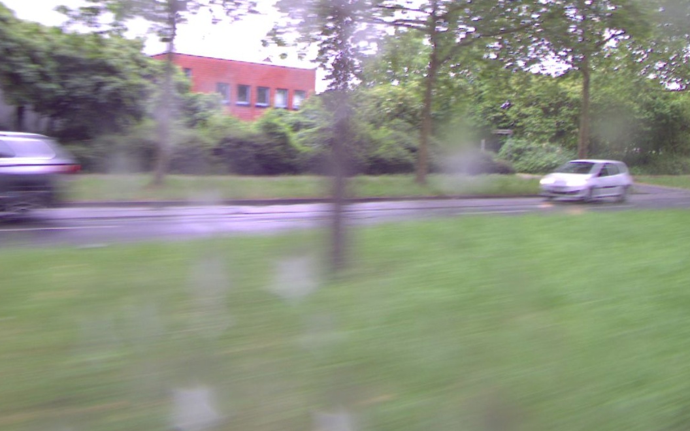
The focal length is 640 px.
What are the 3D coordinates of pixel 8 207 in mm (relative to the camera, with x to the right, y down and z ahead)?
(-6087, -121, 11064)

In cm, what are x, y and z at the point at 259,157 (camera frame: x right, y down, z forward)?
(-366, -236, 2681)

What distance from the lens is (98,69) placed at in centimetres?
2452

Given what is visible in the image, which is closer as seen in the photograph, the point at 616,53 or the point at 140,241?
the point at 140,241

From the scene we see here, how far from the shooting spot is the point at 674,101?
49109mm

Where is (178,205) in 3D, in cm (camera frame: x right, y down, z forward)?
(-436, -24, 1640)

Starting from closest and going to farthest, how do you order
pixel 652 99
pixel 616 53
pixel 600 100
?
pixel 616 53 < pixel 600 100 < pixel 652 99

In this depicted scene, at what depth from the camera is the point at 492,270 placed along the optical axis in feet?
20.0

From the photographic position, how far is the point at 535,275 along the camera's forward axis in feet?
18.9

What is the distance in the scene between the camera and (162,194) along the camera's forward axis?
16.5 metres

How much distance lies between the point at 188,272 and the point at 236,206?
11.6 m

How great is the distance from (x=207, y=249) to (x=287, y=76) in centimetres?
3590

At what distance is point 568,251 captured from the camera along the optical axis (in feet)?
23.5

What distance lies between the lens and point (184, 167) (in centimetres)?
2505

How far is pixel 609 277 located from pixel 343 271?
7.08ft

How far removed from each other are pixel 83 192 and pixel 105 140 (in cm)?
1241

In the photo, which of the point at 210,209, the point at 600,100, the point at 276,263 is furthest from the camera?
the point at 600,100

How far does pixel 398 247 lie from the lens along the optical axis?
23.6 ft

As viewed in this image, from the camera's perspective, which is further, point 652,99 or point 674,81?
point 652,99

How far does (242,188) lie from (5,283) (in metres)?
13.2

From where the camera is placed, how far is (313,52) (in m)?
28.5

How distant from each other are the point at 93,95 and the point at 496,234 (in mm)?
20314

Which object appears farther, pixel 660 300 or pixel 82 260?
pixel 82 260
